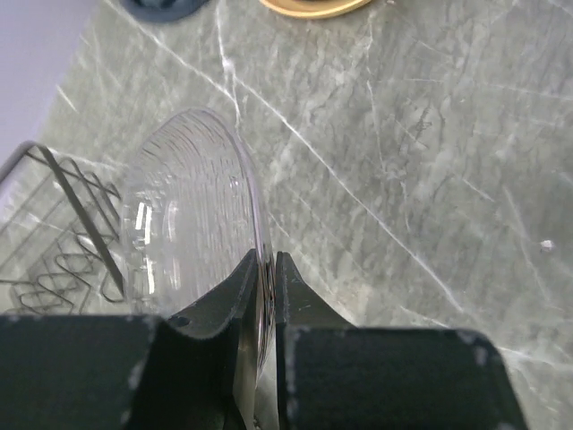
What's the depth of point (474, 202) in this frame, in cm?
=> 29.1 centimeters
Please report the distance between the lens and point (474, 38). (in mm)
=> 308 millimeters
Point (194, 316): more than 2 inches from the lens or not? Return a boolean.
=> True
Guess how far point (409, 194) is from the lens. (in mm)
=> 311 millimeters
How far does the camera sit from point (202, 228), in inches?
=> 7.6 inches
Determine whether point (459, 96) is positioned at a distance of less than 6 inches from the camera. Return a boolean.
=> False
